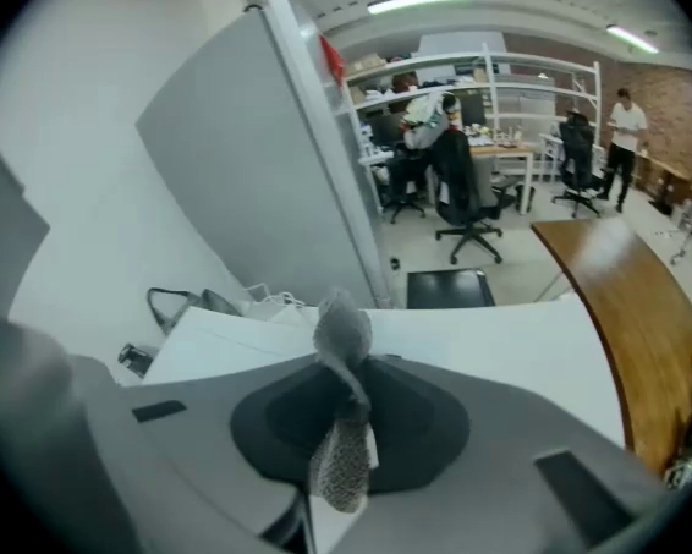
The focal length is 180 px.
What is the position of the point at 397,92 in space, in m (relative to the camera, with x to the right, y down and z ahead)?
(0.697, -2.499, 1.748)

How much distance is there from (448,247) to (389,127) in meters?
1.686

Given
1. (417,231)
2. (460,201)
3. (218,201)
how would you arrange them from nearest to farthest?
(218,201) < (460,201) < (417,231)

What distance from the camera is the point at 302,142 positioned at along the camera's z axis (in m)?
0.324

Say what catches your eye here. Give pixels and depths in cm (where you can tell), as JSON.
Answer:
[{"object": "grey cloth", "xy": [344, 332]}, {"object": "wooden table", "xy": [627, 303]}, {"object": "black office chair", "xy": [470, 202], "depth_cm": 105.9}]

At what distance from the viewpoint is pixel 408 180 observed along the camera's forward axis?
65.73 inches

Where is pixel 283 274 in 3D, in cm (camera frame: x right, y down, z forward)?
(-22.0, -0.7, 63.0)

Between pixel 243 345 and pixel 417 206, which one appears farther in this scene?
pixel 417 206

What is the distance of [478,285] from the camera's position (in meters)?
0.712

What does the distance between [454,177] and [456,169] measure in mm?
63

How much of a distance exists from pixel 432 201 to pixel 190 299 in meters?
2.490

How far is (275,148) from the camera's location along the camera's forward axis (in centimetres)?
33.6

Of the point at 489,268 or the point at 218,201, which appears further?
the point at 489,268

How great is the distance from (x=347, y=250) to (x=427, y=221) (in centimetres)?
180.5

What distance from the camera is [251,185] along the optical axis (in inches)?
15.88

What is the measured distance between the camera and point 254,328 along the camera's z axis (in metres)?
0.232

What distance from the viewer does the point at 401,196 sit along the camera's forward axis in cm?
182.4

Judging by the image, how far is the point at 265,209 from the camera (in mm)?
452
